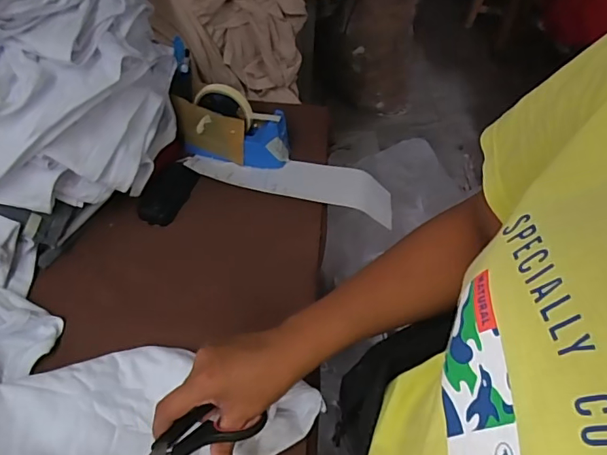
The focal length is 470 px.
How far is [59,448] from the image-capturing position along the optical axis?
1.337 feet

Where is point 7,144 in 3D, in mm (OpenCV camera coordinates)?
(-305, -86, 461)

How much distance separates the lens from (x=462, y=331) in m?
0.249

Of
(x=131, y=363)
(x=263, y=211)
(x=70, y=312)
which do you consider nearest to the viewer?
(x=131, y=363)

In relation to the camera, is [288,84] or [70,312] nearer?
[70,312]

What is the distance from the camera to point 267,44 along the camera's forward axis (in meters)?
0.860

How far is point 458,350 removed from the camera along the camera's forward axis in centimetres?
24.7

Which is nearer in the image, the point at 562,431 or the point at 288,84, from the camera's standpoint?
the point at 562,431

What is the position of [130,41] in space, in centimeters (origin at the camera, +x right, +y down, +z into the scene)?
(-21.3, -22.9, 56.0)

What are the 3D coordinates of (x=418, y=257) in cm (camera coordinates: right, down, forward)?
(9.8, 2.6, 41.0)

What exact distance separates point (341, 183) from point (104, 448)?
0.448 m

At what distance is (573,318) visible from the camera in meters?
0.202

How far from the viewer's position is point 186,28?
0.736 meters

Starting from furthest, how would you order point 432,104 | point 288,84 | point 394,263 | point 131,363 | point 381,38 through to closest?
1. point 432,104
2. point 381,38
3. point 288,84
4. point 131,363
5. point 394,263

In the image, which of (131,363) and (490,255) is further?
(131,363)

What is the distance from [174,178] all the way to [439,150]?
158.7 centimetres

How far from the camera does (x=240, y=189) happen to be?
0.666 meters

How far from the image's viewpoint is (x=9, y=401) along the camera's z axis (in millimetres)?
416

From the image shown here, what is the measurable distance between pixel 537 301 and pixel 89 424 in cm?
40.3

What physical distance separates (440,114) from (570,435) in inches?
84.98

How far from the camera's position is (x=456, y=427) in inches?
9.07

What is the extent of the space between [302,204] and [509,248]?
16.94 inches

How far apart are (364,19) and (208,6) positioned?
115.2 cm
